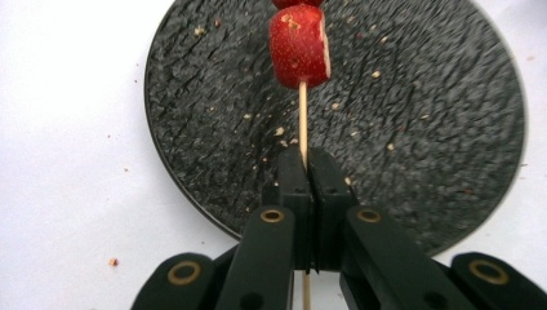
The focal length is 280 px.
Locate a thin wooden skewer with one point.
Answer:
[301,116]

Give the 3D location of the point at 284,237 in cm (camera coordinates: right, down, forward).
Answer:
(0.2, 1.9, 6.4)

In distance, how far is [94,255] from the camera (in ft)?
0.455

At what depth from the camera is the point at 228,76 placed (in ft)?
0.529

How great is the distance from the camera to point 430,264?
0.179ft

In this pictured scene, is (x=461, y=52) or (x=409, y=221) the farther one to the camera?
(x=461, y=52)

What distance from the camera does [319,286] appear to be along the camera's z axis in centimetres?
13.1

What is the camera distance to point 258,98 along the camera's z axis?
160 millimetres

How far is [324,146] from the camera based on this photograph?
153mm

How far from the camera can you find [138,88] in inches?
6.72

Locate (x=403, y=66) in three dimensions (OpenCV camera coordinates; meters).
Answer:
(0.080, -0.055, 0.172)

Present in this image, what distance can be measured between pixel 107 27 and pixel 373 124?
182mm

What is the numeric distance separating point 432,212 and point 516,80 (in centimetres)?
9.6

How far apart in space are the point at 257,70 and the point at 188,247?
0.105 m

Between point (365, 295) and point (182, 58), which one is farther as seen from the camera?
point (182, 58)

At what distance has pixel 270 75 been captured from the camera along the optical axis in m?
0.167

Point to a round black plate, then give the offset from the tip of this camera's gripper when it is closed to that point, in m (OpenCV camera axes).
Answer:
(426,129), offset (0.077, -0.022, 0.044)

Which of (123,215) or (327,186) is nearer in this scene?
(327,186)

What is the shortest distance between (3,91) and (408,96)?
0.792 feet
